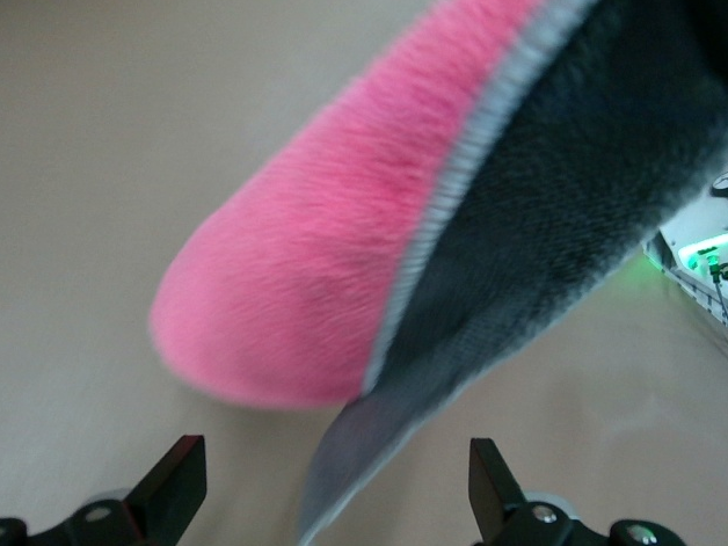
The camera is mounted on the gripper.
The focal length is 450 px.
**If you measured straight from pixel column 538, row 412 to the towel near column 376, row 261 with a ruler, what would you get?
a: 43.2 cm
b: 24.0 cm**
a

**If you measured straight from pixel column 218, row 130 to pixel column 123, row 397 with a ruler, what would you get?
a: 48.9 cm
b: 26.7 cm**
b

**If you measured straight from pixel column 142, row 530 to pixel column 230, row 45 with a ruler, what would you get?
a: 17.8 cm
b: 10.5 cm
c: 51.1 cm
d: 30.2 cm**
c

